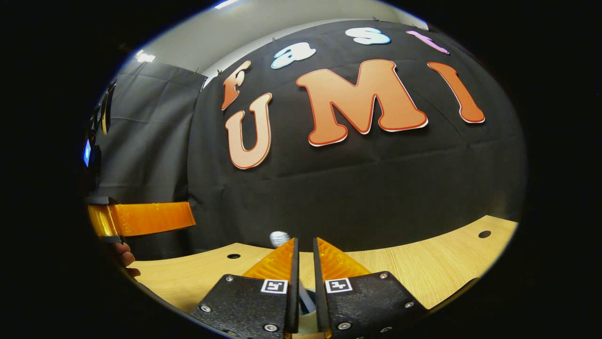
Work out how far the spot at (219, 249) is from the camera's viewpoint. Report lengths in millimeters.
I'd estimate 445 mm.
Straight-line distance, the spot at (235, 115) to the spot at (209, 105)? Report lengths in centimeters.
I'd say 31.1 cm.
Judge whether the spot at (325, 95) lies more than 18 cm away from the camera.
yep
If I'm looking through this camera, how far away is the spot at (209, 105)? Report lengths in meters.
The camera is 0.671 m from the spot at (209, 105).
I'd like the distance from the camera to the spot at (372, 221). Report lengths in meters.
Roughly 0.349 m.
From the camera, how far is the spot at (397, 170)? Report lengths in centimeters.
It's roughly 31.6 cm from the lens.
